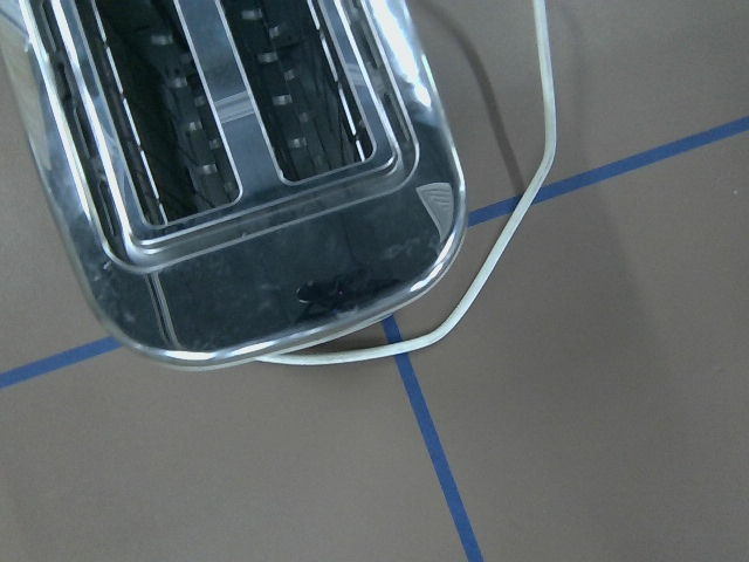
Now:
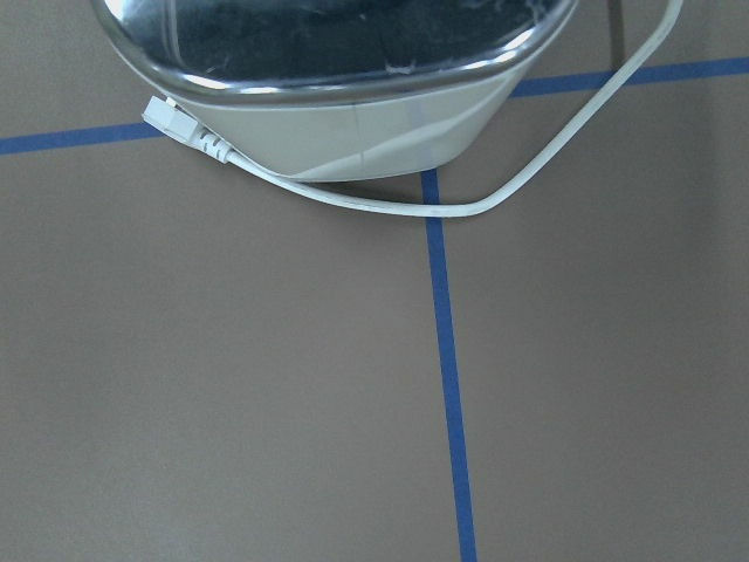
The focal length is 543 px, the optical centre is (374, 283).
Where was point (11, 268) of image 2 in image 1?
[28, 491]
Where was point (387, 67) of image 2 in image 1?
[337, 314]
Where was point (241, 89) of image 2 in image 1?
[226, 354]
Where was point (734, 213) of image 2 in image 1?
[650, 288]
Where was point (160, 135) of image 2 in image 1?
hidden
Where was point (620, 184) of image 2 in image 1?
[549, 287]
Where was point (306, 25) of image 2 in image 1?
[268, 298]
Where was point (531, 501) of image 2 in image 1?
out of view
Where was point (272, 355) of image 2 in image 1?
[285, 512]
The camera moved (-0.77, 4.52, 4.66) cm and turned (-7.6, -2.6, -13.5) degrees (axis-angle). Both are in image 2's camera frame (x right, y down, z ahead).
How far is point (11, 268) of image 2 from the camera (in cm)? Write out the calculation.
Match in image 1: (28, 491)
Lens distortion: small
Corrected for the turn = (28, 491) rotated by (7.6, 2.6, 13.5) degrees = (43, 331)
Parallax in y = 331 - 268 = 63 px
Pixels from centre = 331 - 283 = 48 px
Depth = (focal length * move down - pixels from centre * move ahead) / parallax = (543 * 4.52 - 48 * 4.66) / 63 = (2454.36 - 223.68) / 63 = 2230.68 / 63 = 35.4 cm
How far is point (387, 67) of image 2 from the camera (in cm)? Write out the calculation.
Match in image 1: (337, 314)
Lens distortion: small
Corrected for the turn = (337, 314) rotated by (7.6, 2.6, 13.5) degrees = (364, 236)
Parallax in y = 236 - 67 = 169 px
Pixels from centre = 236 - 283 = -47 px
Depth = (focal length * move down - pixels from centre * move ahead) / parallax = (543 * 4.52 - (-47) * 4.66) / 169 = (2454.36 - (-219.02)) / 169 = 2673.38 / 169 = 15.8 cm
